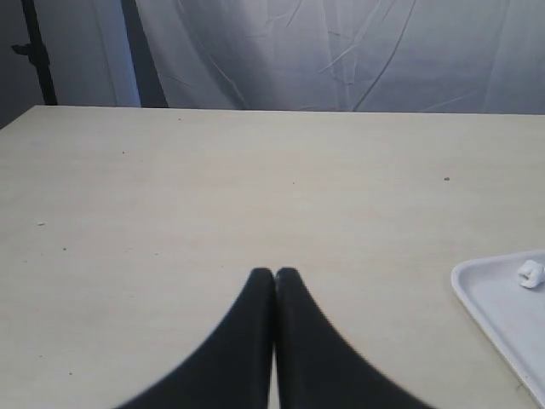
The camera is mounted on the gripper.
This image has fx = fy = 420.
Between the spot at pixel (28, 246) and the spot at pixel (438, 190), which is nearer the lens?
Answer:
The closer one is the spot at pixel (28, 246).
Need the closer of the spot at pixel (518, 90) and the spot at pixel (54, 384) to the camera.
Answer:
It's the spot at pixel (54, 384).
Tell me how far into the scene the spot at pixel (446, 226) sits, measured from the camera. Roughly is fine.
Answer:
432 mm from the camera.
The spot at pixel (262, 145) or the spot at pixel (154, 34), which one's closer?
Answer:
The spot at pixel (262, 145), by the look of it.
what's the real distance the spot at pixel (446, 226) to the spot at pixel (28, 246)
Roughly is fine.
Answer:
Just about 414 mm.
